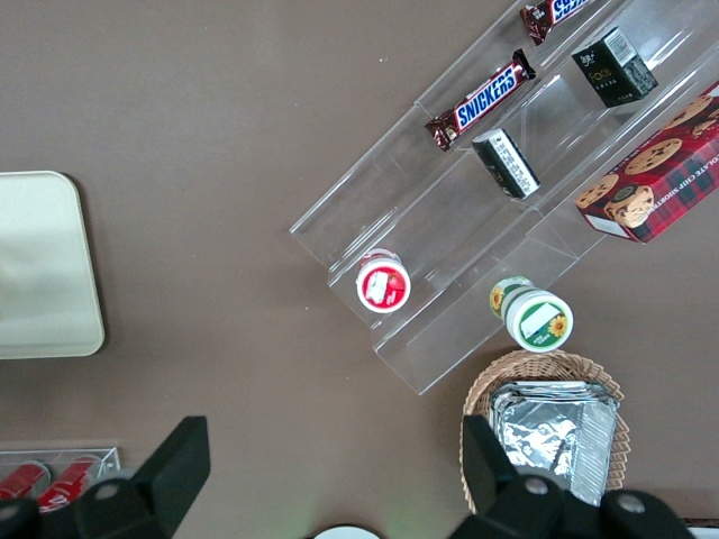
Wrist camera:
**What depth would a depth sensor at the camera report for pixel (525,382)? Tell me briefly.**
59.6 cm.

**Checking: how far is pixel (502,224) from pixel (525,382)? Answer in a sentence.**
It's about 21.4 cm.

**What distance separates pixel (404,27) from the camera? Tell me briefly.**
Maybe 54.2 cm.

